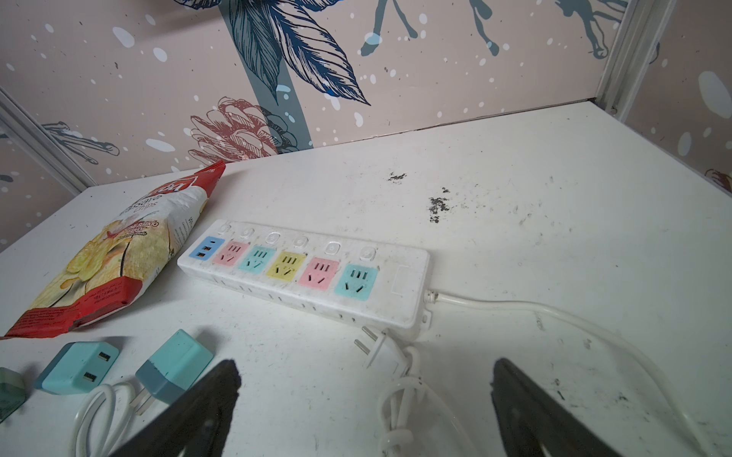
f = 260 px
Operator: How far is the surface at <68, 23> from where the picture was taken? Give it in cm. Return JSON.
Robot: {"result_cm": 46.7}
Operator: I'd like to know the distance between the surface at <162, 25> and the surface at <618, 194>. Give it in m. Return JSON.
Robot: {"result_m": 0.737}
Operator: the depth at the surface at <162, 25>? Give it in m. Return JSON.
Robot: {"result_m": 0.460}
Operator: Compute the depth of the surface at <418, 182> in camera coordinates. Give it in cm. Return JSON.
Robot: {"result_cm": 38.0}
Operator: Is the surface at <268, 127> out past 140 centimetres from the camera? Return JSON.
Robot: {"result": false}
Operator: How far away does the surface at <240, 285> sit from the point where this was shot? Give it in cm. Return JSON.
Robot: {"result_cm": 28.2}
